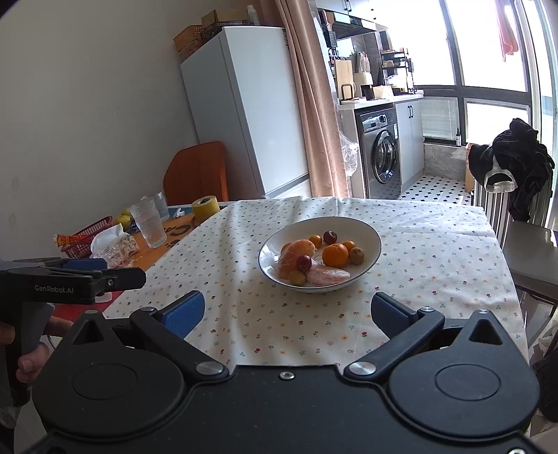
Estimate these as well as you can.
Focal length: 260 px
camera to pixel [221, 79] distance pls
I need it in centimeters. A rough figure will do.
106 cm or so.
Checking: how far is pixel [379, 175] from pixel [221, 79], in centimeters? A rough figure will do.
That's roughly 136 cm.
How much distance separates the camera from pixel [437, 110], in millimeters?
Pixel [437, 110] sits about 2247 mm away.
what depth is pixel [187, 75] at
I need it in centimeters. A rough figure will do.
Close to 123 cm.
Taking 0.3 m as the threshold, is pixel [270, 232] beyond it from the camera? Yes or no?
Yes
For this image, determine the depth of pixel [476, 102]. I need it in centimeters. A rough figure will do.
Roughly 184 cm from the viewpoint.
